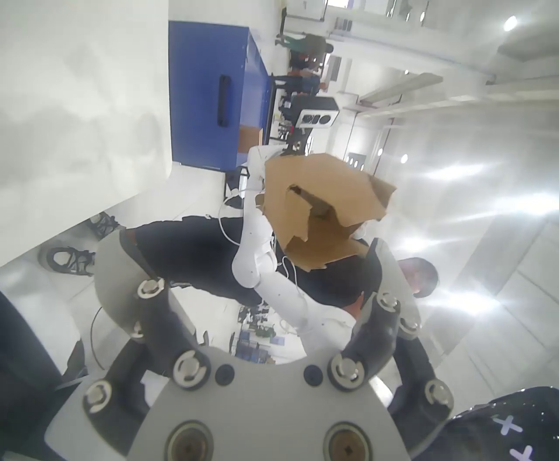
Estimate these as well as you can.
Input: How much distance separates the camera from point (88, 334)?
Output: 1212 millimeters.
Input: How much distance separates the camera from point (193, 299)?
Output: 2791 millimeters.
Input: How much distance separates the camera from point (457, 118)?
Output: 4519 millimeters.
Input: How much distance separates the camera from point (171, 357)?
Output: 59 millimeters.
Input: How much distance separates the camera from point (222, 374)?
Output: 58 millimeters.
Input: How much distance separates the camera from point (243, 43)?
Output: 564 millimeters.
